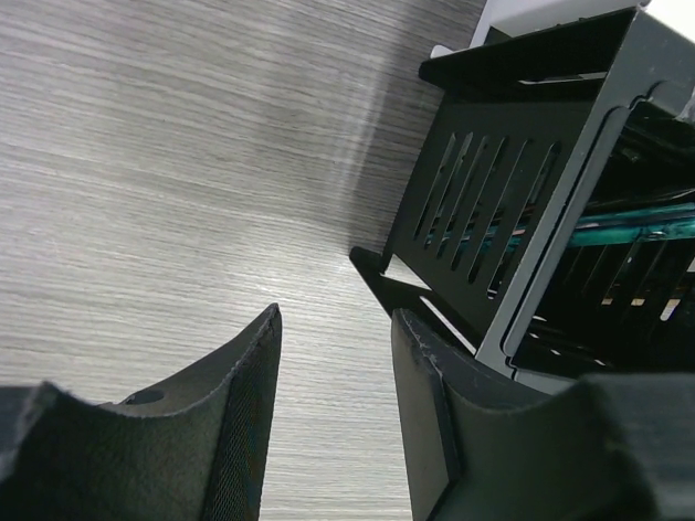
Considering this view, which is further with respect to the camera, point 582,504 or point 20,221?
point 20,221

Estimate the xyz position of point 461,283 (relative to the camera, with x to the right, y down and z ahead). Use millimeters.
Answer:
(39, 8, 148)

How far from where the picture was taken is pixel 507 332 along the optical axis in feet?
0.386

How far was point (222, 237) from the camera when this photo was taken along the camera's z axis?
8.70 inches

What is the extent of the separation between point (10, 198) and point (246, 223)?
0.105m

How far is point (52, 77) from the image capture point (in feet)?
0.600

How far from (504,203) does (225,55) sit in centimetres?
14.0

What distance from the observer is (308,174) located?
0.220m

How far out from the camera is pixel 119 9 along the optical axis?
7.10 inches

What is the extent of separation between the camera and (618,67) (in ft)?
0.333

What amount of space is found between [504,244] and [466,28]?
0.457 feet

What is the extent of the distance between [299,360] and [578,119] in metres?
0.193

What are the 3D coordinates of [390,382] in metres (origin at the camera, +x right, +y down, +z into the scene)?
(0.027, 0.077, 0.274)

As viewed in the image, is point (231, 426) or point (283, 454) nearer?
point (231, 426)

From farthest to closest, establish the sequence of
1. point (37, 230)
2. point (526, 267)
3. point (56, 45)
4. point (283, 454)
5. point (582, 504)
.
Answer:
point (283, 454) → point (37, 230) → point (56, 45) → point (526, 267) → point (582, 504)

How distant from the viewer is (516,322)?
117mm

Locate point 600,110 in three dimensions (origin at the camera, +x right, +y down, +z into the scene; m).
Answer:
(0.061, -0.036, 0.104)

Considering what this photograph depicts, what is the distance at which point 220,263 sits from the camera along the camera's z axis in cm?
22.5

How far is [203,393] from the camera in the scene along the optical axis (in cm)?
7.6

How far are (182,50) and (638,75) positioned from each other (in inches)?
6.85

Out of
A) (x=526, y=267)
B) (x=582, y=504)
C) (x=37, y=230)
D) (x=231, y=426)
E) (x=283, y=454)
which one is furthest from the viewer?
(x=283, y=454)

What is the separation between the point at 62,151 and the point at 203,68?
73 mm

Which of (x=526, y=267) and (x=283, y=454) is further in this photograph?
(x=283, y=454)
